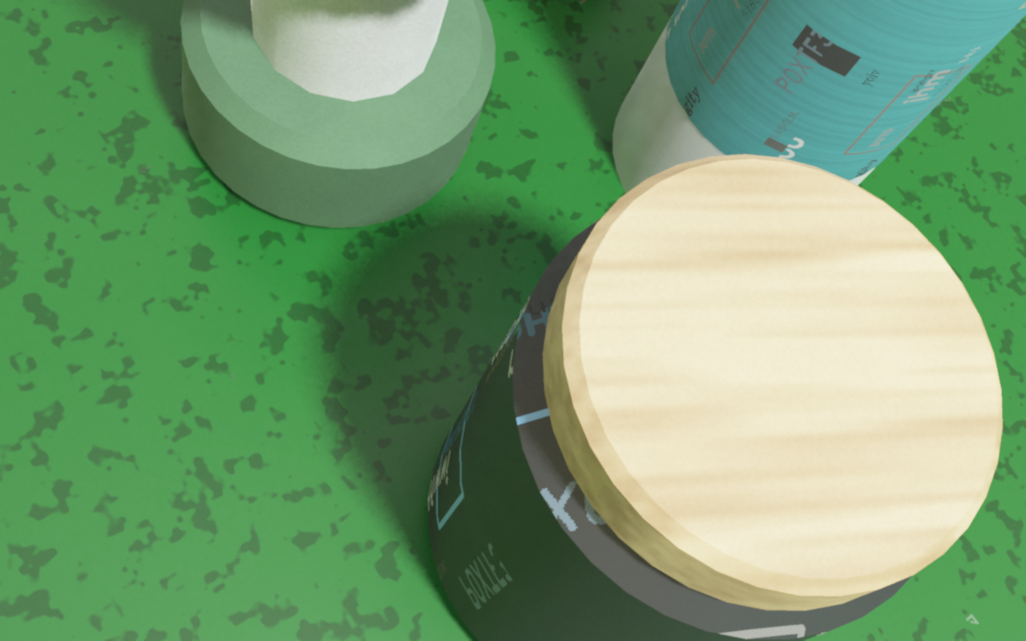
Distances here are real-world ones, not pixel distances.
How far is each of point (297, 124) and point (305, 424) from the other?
65mm

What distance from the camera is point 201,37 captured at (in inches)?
10.23

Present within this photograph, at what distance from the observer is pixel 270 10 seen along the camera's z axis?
247 mm

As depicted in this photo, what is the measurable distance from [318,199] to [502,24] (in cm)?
8.3

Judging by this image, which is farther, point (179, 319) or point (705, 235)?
point (179, 319)

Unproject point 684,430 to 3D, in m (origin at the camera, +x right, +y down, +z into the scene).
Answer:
(0.024, 0.015, 0.172)

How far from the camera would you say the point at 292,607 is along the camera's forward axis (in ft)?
0.83

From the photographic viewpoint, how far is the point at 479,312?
0.946 ft

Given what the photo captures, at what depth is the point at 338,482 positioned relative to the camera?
26.4 centimetres

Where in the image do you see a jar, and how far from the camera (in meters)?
(719, 420), 0.174 meters

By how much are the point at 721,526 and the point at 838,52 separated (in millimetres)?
109

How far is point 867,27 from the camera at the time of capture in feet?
0.74

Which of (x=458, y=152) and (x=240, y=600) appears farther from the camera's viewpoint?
(x=458, y=152)

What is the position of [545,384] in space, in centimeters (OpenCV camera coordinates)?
(0.5, 1.0, 18.3)

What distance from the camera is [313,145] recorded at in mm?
257

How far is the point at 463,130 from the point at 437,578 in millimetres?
98

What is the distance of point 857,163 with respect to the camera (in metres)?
0.27

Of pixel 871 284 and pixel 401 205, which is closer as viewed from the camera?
pixel 871 284
